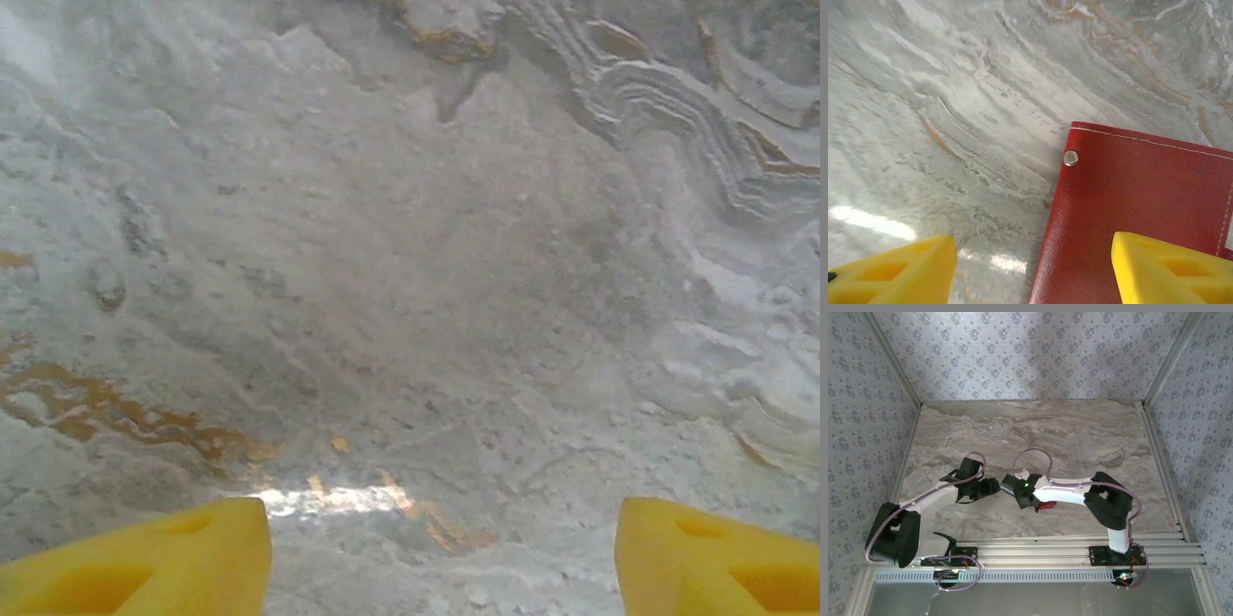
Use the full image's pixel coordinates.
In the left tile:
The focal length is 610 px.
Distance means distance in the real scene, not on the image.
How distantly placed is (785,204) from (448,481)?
0.360 feet

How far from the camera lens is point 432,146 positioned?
109mm

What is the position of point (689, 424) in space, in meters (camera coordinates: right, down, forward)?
(0.071, 0.029, 0.150)

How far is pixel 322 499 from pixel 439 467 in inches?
0.95

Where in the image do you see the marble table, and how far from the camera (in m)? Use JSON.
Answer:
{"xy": [395, 241], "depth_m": 0.110}

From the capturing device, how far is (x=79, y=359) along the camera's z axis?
0.094m

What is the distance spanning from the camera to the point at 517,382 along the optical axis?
127 millimetres

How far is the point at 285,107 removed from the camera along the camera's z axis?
98mm

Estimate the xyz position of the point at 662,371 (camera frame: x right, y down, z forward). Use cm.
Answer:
(6.0, 1.5, 14.3)

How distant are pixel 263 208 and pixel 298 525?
2.29 inches

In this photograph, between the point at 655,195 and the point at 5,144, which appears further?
the point at 655,195

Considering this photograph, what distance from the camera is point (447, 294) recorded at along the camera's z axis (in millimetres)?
116

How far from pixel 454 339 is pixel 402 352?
0.037ft

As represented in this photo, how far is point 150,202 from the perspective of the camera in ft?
0.306

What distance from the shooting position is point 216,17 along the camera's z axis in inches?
3.62

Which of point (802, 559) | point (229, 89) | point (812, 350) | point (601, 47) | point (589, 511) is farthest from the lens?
point (812, 350)

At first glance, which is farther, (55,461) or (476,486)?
(476,486)

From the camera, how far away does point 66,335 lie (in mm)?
92
